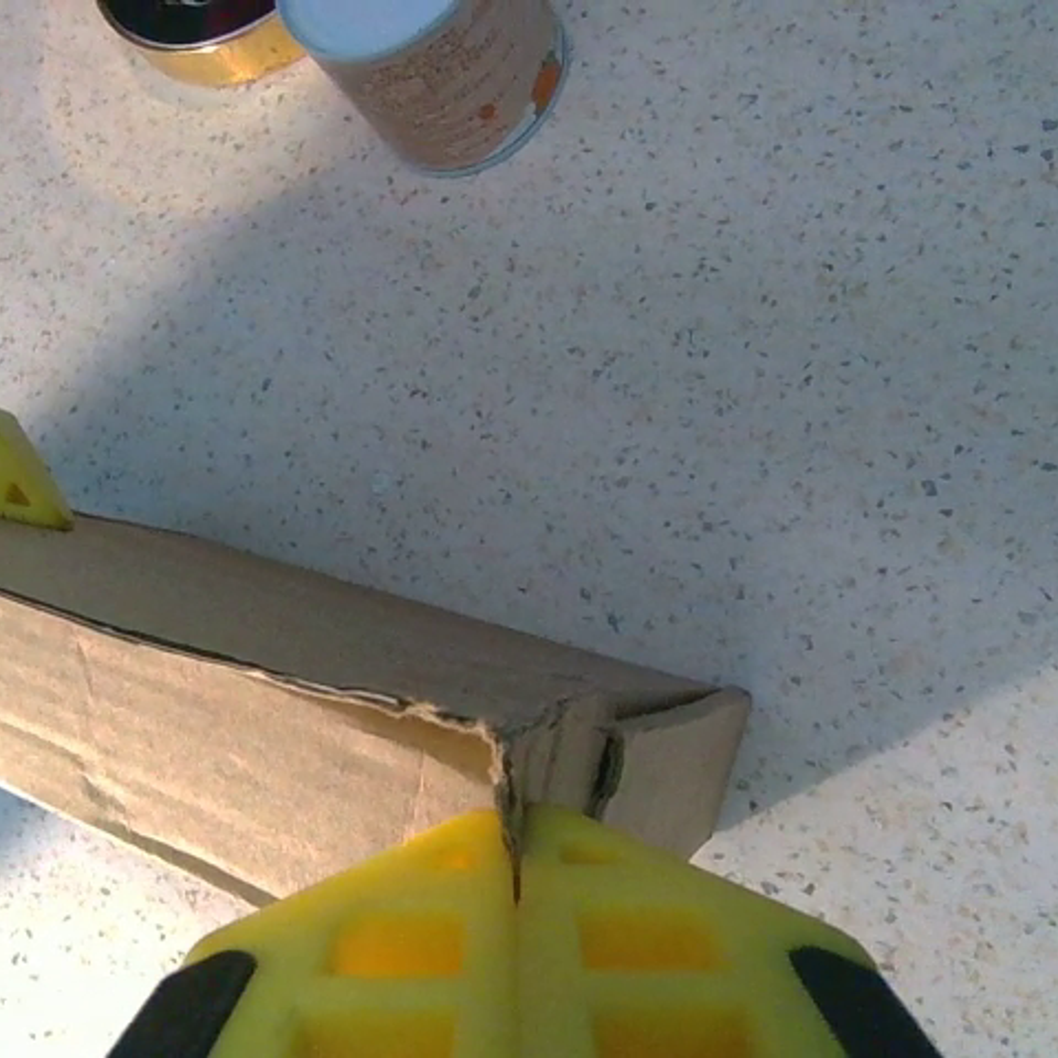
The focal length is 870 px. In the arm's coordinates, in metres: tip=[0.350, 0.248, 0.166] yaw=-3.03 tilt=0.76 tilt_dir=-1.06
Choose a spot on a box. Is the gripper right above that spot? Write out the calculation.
Box: at (236, 686)
Where the gripper would land: (647, 811)
Gap right in the picture ≈ -0.039 m
Gap up in the picture ≈ 0.019 m
Picture right, in the arm's axes = (cos(yaw), sin(yaw)) = (cos(-3.03), sin(-3.03)) = (-0.994, -0.111)
Picture up, in the arm's axes = (-sin(yaw), cos(yaw)) = (0.111, -0.994)
Move = gap right × picture right + gap up × picture up = -0.039 × (-0.994, -0.111) + 0.019 × (0.111, -0.994) = (0.041, -0.015) m
Target = tip + move = (0.350, 0.248) + (0.041, -0.015) = (0.391, 0.233) m
Distance to move = √(0.041² + (-0.015)²) = 0.044 m
Lined up (within 0.02 m)? 0.044 ≥ 0.02, so no
